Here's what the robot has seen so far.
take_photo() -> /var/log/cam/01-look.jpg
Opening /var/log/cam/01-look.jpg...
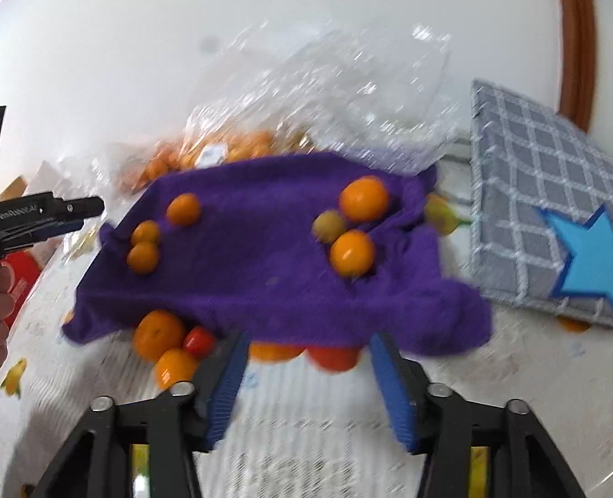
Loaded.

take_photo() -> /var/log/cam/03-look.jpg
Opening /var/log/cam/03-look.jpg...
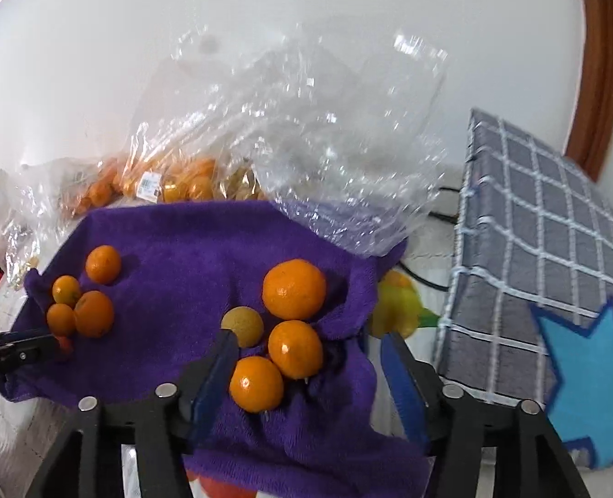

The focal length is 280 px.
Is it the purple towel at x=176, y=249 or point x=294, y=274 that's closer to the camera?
point x=294, y=274
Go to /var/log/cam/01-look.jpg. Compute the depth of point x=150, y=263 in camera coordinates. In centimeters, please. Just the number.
25.3
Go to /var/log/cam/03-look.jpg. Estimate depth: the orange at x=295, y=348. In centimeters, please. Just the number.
15.1
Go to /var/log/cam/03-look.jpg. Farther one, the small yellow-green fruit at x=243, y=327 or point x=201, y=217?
point x=201, y=217
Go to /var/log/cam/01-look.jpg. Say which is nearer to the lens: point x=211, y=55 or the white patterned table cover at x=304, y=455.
white patterned table cover at x=304, y=455
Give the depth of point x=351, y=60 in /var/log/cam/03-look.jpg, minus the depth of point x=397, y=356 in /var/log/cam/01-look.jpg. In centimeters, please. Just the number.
21.3
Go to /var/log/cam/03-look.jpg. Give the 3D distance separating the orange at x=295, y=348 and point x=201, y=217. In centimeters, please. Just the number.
16.8
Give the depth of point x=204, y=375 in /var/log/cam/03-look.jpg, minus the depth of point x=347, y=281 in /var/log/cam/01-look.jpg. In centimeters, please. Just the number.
-12.9
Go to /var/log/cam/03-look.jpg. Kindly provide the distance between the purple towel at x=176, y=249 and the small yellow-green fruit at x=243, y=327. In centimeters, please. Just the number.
13.7
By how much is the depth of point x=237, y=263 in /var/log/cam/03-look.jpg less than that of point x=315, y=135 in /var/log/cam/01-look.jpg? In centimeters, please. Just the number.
10.2
